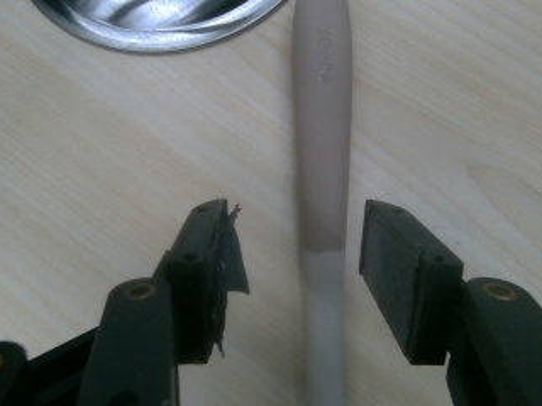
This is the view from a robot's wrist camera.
Camera-to-spot at pixel (71, 254) range? Say it as you would aloud. Fifteen centimetres
The spot at pixel (114, 48) and the spot at pixel (183, 307): which is further from the camera? The spot at pixel (114, 48)
What's the distance between the spot at pixel (192, 144) and the spot at pixel (407, 104)? Say it as you would aloud. Nine centimetres
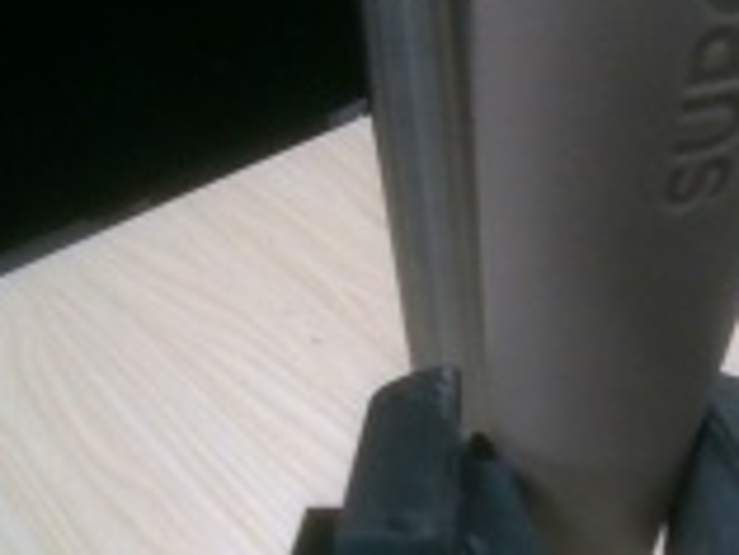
Camera-to-spot at pixel (237, 326) range? Say it as you would aloud. Sixty-one centimetres
The spot at pixel (684, 500) and the spot at pixel (284, 279): which is further from the camera? The spot at pixel (284, 279)
What's the distance between the spot at pixel (284, 279) and the spot at pixel (44, 279)? Say it as you would aloud. Sixteen centimetres
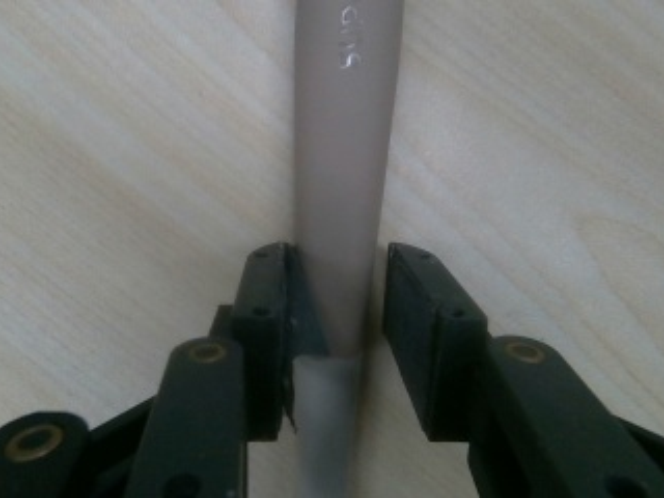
Camera-to-spot at pixel (563, 264) range? Say it as you would aloud. Twelve centimetres
What's the distance between the spot at pixel (191, 117) and the spot at pixel (409, 92)? Say it as you would aloud. Six centimetres
